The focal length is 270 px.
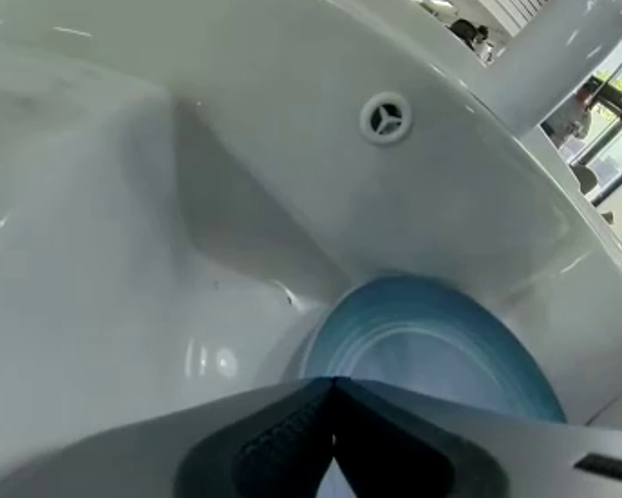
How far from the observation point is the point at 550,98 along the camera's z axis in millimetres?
127

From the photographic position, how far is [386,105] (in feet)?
0.408

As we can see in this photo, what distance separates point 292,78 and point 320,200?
6.9cm

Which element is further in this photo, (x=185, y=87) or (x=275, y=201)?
(x=275, y=201)

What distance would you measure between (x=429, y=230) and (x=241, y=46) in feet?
0.534

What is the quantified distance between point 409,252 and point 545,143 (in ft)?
0.731

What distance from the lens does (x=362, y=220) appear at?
0.173 metres

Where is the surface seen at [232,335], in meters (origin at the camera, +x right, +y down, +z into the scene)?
(-0.048, 0.053, 0.160)

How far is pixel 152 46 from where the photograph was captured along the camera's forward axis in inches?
3.59

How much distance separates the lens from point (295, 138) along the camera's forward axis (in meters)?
0.132

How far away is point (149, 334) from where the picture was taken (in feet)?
0.434

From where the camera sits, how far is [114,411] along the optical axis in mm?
114

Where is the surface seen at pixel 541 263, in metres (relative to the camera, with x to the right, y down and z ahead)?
(0.238, 0.016, 0.229)

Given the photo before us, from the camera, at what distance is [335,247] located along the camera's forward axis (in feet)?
0.608

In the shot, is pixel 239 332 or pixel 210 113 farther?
pixel 239 332

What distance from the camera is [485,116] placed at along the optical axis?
134mm

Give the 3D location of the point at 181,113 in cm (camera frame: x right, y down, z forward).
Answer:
(-5.9, -6.1, 11.1)

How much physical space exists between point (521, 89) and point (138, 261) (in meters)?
0.245

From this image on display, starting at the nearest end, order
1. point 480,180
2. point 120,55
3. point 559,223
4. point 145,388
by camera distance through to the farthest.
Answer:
point 120,55, point 145,388, point 480,180, point 559,223

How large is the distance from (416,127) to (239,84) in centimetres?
9.3

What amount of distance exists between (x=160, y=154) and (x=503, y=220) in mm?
234

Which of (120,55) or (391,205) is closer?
(120,55)

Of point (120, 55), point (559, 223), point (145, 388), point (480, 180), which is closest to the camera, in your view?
point (120, 55)
